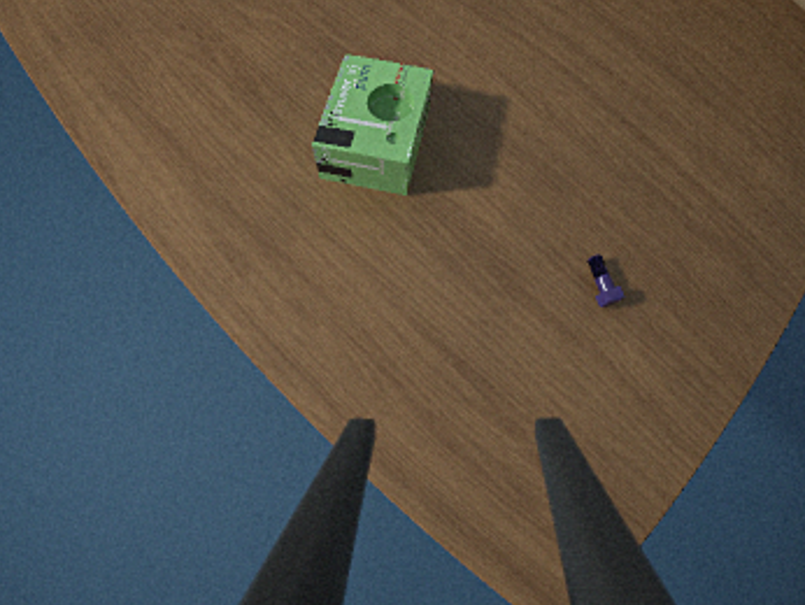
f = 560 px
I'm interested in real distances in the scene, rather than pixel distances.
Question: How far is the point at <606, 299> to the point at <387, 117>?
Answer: 0.199 m

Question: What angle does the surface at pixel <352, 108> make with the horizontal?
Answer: 0 degrees

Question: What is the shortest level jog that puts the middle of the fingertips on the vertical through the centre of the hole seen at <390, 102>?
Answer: 0.224 m

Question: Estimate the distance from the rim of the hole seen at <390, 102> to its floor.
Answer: 0.016 m

